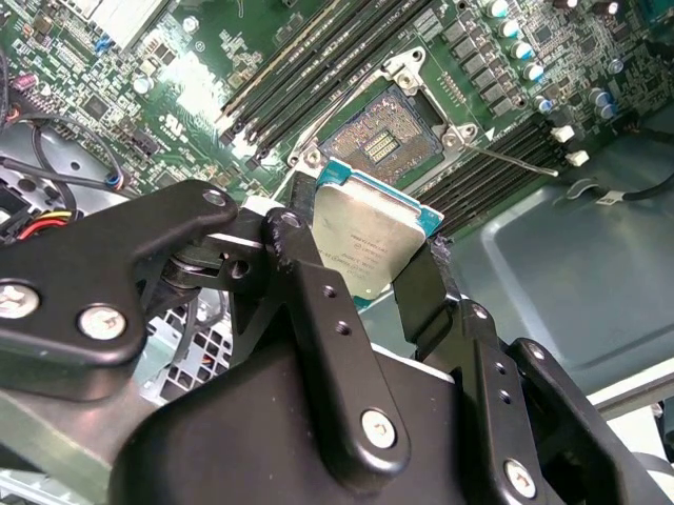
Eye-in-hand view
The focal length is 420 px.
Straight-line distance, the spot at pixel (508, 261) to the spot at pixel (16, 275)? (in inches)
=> 9.8 inches.
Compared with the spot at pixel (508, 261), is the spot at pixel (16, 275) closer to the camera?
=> Yes.
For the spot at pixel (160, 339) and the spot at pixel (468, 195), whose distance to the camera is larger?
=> The spot at pixel (468, 195).
